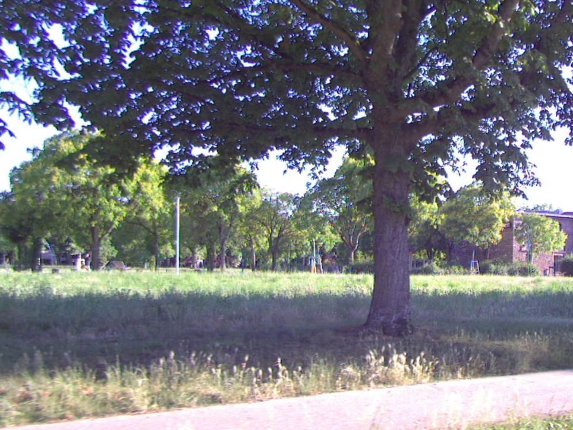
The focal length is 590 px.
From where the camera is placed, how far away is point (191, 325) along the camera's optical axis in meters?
8.27

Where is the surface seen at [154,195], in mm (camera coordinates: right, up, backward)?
(-7392, 1020, -35640)

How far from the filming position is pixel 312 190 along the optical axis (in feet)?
154

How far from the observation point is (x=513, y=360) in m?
6.90

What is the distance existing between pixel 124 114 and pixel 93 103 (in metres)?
1.65

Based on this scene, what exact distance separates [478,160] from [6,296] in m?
8.54

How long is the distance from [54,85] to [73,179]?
32.9m

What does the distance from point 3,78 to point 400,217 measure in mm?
5866

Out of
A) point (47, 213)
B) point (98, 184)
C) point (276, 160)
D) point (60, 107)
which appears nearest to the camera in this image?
point (60, 107)

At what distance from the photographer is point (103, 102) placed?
28.5ft

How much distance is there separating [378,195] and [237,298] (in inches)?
212

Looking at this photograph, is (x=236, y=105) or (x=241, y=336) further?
(x=236, y=105)

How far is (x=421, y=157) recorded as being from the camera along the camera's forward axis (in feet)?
33.2

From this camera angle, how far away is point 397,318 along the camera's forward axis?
855 centimetres

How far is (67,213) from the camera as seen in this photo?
41.3 metres

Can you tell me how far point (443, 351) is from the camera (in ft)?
23.5

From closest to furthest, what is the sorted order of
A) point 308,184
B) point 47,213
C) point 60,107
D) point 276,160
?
point 60,107, point 276,160, point 47,213, point 308,184

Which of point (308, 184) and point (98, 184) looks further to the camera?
point (308, 184)

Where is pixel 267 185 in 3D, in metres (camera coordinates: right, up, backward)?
(-1.40, 2.28, -49.22)

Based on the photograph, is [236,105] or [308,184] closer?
[236,105]

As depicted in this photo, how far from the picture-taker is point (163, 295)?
11.6 meters

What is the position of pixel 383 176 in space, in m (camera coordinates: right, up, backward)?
(1.44, 0.56, -8.65)

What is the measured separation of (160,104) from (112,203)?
32.6 m
